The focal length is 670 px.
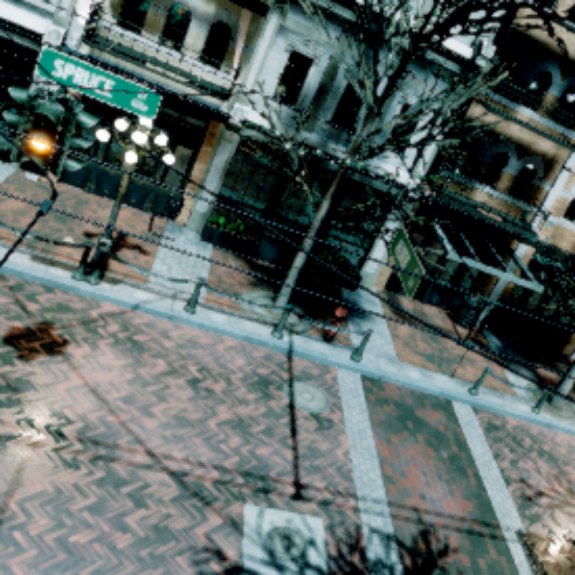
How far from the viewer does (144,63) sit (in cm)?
1653

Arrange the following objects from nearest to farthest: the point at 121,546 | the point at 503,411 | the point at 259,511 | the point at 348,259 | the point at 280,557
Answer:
the point at 121,546 < the point at 280,557 < the point at 259,511 < the point at 503,411 < the point at 348,259

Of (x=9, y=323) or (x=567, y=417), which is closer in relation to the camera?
(x=9, y=323)

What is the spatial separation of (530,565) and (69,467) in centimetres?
822

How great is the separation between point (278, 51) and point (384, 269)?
6.96 m

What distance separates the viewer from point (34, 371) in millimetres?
12274

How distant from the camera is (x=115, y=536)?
390 inches

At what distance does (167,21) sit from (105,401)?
9.70 meters

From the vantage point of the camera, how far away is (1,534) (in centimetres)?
943

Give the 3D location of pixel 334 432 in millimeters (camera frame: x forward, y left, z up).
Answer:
(13617, -1043, -2920)

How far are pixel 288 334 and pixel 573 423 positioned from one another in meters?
8.36

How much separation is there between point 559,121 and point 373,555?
11857 millimetres

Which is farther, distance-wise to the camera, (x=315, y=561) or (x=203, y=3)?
(x=203, y=3)

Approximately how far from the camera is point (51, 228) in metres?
16.4

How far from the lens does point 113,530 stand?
999cm

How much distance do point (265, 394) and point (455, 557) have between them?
4852mm

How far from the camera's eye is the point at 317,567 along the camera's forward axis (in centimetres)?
1049

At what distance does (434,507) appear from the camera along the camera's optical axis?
12.6 m

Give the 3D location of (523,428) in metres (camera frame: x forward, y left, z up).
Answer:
(16.49, -6.16, -3.65)

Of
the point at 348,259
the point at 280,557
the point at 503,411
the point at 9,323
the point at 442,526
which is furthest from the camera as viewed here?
the point at 348,259

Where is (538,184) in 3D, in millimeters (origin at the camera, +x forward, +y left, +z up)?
(18797, -7528, 3088)

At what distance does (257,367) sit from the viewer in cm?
1466

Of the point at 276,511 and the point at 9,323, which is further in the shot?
the point at 9,323
